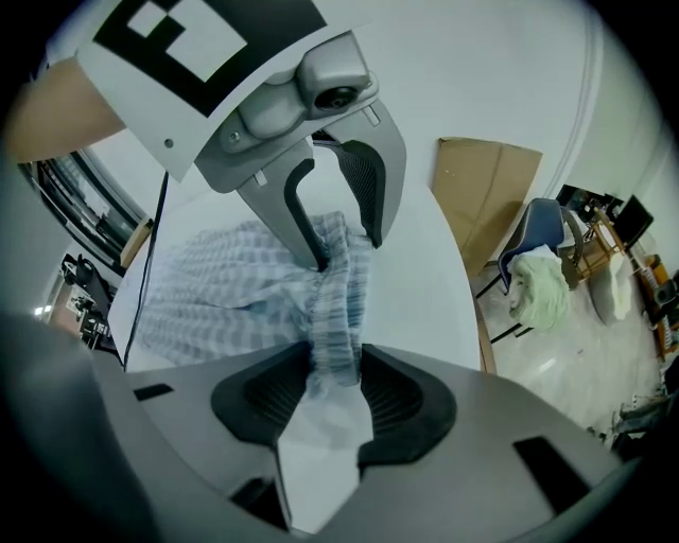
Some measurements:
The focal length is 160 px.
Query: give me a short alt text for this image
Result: fisheye view of two grippers holding the gathered edge of a blue checked garment on a white table.
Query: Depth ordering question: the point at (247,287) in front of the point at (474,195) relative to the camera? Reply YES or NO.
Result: YES
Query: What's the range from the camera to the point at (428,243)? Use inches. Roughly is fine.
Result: 6
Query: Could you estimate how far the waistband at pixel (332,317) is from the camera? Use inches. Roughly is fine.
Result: 4
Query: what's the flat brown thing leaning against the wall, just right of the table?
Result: a piece of cardboard
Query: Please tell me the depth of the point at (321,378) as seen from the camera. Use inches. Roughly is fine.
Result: 4
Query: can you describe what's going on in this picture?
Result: two grippers are handling a light blue checked piece of clothing with a gathered elastic edge on a white table. one comes in from the top with a black and white marker on it, and the other is in the foreground at the bottom. off to the right there's a chair with a pale green cloth on it and some cluttered furniture.
